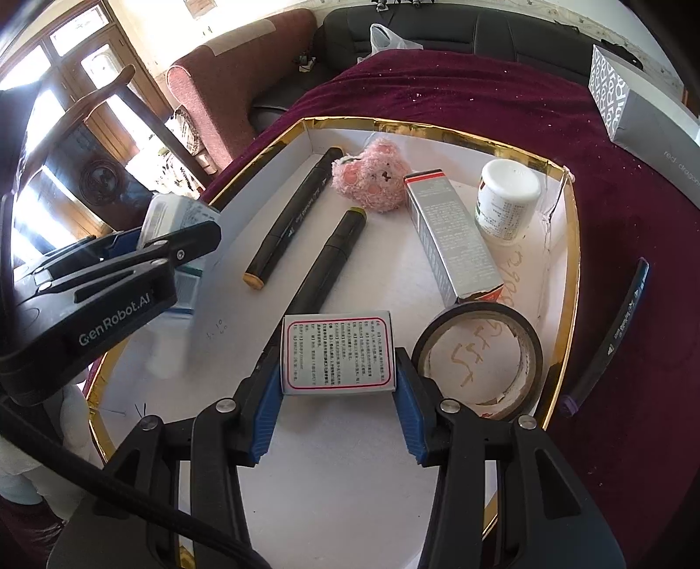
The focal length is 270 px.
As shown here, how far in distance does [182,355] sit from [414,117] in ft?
1.006

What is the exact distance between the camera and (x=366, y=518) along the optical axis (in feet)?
0.308

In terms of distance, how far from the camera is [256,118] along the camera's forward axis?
1019 millimetres

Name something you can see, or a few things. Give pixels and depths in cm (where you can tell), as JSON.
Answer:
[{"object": "maroon cloth", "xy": [481, 88], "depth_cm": 24.9}, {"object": "pink plush toy", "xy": [372, 174], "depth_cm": 15.8}, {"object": "white bottle", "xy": [507, 201], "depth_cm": 9.8}, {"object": "grey carton", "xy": [455, 238], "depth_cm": 12.5}, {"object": "dark pen", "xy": [613, 337]}, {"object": "small white box", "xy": [337, 352], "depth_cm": 10.3}]

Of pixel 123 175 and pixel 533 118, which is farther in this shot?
pixel 123 175

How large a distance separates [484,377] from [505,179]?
0.097 meters

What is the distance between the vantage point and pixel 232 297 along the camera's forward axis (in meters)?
0.174

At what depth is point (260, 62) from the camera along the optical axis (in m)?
0.881

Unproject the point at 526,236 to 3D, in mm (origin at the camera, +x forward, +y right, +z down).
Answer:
(143, 124, -34)

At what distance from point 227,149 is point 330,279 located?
3.897 ft

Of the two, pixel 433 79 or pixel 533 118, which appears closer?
pixel 533 118

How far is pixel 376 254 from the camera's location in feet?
0.535

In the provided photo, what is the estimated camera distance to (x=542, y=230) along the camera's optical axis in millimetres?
141

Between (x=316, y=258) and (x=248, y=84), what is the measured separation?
48.16 inches

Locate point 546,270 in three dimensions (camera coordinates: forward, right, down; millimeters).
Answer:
(128, 129, -11)

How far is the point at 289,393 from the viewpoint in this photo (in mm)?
99

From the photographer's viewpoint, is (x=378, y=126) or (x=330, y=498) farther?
(x=378, y=126)

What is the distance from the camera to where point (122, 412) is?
13.5 cm
